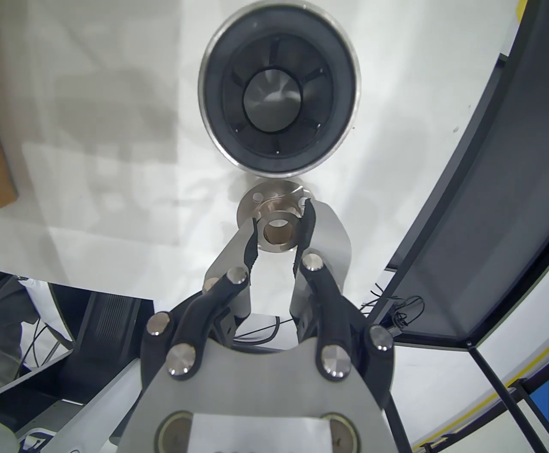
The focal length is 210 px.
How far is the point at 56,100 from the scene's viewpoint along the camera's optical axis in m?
0.123

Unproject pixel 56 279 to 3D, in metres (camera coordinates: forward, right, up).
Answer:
(0.205, -0.225, -0.064)

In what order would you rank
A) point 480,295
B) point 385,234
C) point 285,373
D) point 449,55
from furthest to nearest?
point 480,295, point 385,234, point 449,55, point 285,373

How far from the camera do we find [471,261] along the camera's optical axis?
0.434 metres

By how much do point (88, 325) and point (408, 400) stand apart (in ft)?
7.483

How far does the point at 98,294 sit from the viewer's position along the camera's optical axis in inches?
24.00

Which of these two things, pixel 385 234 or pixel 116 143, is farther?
pixel 385 234

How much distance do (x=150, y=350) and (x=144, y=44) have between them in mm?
155

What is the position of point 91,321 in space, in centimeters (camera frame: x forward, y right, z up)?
(58.4, -52.5, -30.2)

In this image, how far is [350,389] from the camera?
5.1 centimetres

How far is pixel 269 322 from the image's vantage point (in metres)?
1.089

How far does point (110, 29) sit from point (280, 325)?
1.219 meters

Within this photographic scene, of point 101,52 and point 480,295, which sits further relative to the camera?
point 480,295

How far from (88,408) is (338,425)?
614 mm

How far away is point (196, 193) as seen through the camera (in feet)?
0.513

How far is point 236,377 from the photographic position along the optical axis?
55 millimetres

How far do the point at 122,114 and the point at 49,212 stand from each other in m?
0.117

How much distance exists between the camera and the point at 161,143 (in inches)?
5.44

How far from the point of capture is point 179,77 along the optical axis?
119 mm

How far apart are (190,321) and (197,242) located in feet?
0.383

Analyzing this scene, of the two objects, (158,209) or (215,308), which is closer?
(215,308)

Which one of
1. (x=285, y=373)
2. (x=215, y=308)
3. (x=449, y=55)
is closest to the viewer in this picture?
(x=285, y=373)

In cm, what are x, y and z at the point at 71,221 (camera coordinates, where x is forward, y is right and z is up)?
(16.9, -16.9, -0.1)
